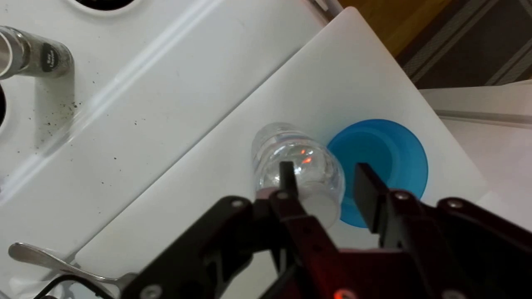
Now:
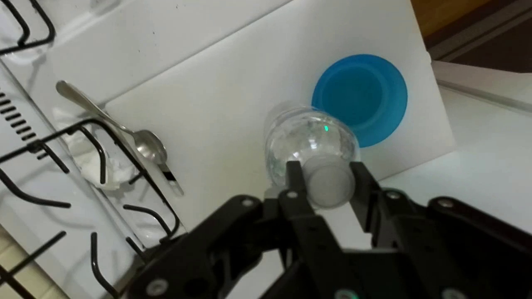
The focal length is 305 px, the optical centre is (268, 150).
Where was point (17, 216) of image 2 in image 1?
out of view
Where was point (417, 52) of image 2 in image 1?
[418, 100]
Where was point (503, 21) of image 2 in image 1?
[454, 35]
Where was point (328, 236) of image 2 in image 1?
on the gripper
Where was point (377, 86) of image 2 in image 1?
[387, 147]
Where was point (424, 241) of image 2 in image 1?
on the gripper
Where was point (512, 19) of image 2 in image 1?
[462, 31]
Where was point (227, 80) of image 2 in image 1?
[214, 187]
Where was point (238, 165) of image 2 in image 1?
[253, 281]
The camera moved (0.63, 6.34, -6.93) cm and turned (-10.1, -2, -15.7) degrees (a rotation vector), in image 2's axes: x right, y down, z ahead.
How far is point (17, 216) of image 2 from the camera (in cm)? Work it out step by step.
Same point in image 1: out of view, so can't triangulate
Depth ≈ 43.8 cm
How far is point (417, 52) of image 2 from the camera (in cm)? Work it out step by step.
Same point in image 1: (418, 100)
Lens distortion: small
With the camera's turn undone = (418, 100) rotated by (10.1, 2, 15.7) degrees = (453, 89)
Shift in y = 89 - 52 = 37 px
Pixels from centre = 89 - 150 = -61 px
Depth = (focal length · move down - pixels from centre · move ahead) / shift = (305 · 6.34 - (-61) · (-6.93)) / 37 = (1933.7 - 422.73) / 37 = 1510.97 / 37 = 40.8 cm
